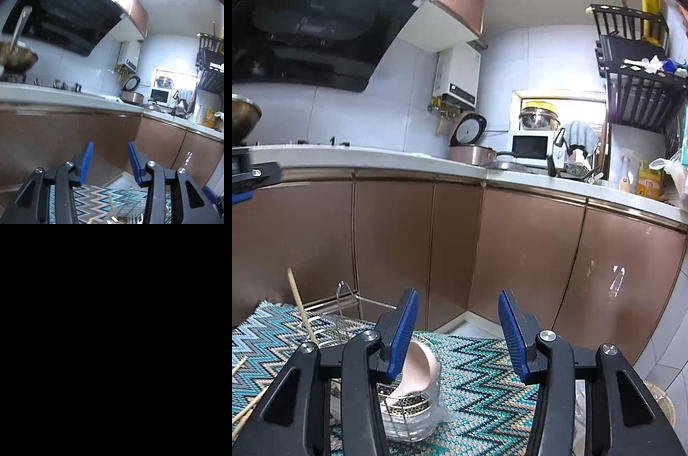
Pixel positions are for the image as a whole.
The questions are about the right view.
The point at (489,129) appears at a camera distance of 1.50 m.
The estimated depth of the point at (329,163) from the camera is 0.41 m.
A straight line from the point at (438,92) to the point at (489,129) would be 0.48 m long.
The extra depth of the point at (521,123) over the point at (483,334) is 0.34 m.
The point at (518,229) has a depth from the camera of 0.88 m.
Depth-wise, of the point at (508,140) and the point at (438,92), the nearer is the point at (438,92).
